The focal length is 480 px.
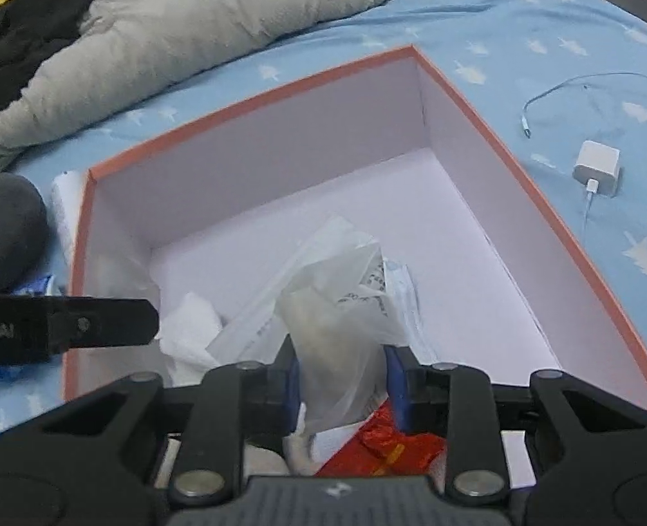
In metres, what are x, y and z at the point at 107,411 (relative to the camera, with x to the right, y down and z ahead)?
(-0.040, 0.028, 0.080)

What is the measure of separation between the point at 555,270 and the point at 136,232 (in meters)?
0.357

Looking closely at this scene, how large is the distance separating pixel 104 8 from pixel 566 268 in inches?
33.57

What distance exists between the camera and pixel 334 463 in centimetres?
27.1

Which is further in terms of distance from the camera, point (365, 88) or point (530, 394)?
point (365, 88)

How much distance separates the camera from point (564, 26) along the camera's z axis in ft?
1.673

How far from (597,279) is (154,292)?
360mm

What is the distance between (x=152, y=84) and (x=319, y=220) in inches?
13.41

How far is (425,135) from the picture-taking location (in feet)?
1.396

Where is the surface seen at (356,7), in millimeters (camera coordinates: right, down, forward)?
(43, -352, 592)

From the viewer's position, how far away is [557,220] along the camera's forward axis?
0.230 metres

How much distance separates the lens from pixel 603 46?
0.473 m

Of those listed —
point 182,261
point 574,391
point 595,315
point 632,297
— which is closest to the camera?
point 574,391

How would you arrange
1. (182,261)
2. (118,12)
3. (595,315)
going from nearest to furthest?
(595,315)
(182,261)
(118,12)

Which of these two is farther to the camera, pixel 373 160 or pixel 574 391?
pixel 373 160

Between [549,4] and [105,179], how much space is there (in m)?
0.599

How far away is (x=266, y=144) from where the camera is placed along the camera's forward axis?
0.399 meters

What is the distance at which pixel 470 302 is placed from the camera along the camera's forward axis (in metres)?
0.341

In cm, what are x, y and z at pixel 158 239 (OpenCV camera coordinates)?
(-16.1, -2.1, 44.5)

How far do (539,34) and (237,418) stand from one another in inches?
23.84

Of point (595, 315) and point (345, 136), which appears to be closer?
point (595, 315)

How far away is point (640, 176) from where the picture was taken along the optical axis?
36.4cm

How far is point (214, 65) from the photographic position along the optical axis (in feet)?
1.944
